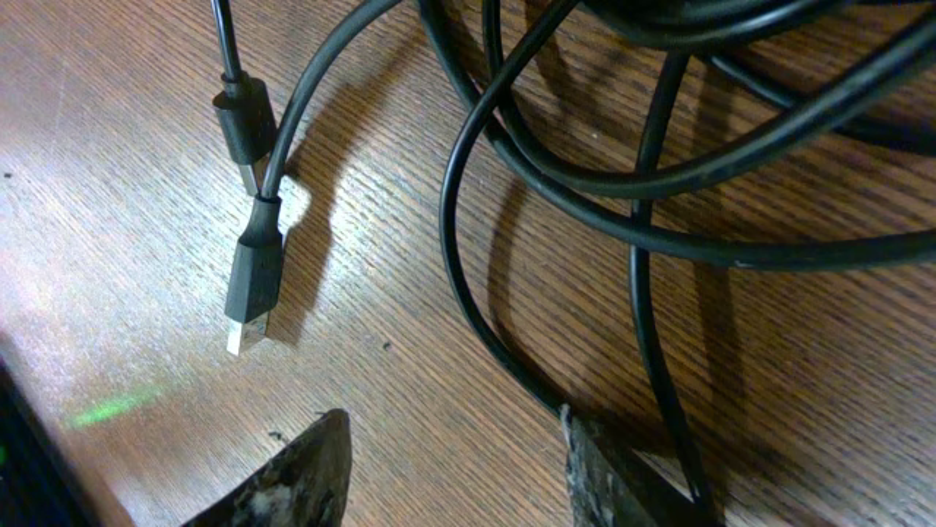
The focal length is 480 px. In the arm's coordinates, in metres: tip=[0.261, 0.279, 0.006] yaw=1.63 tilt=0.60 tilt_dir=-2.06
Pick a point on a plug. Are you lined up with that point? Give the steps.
Plug: at (252, 286)
Where the gripper would land, going straight down: (500, 404)
Error right in the image ≈ -0.069 m
Error up in the image ≈ 0.023 m
Image right, in the arm's axes = (cos(yaw), sin(yaw)) = (cos(1.63), sin(1.63)) = (-0.059, 0.998)
Image up, in the arm's axes = (-sin(yaw), cos(yaw)) = (-0.998, -0.059)
Move = error right · image right + error up · image up = -0.069 · (-0.059, 0.998) + 0.023 · (-0.998, -0.059) = (-0.019, -0.070) m
New position = tip + move = (0.261, 0.279) + (-0.019, -0.070) = (0.242, 0.209) m
Length of the move = √((-0.019)² + (-0.070)²) = 0.073 m
Lined up (within 0.02 m)? 0.073 ≥ 0.02, so no
